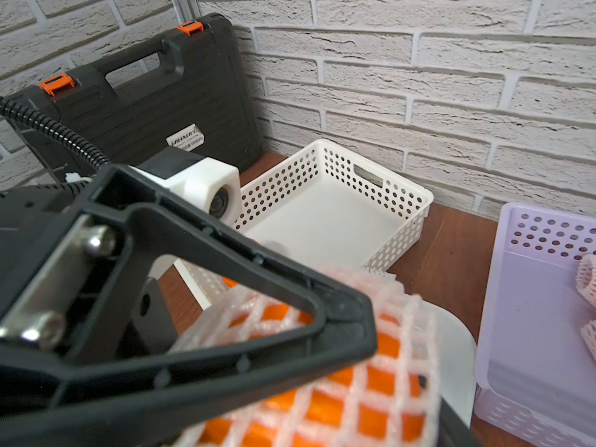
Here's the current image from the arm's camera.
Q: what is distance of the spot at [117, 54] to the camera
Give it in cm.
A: roughly 48.6 cm
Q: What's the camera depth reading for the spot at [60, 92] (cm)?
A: roughly 44.1 cm
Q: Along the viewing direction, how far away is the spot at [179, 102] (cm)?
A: roughly 54.9 cm
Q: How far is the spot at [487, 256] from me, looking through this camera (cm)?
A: roughly 46.2 cm
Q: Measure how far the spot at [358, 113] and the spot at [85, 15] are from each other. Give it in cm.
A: roughly 48.6 cm
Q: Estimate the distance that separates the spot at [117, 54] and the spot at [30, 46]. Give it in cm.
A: roughly 13.3 cm
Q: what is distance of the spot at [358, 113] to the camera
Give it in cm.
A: roughly 56.9 cm
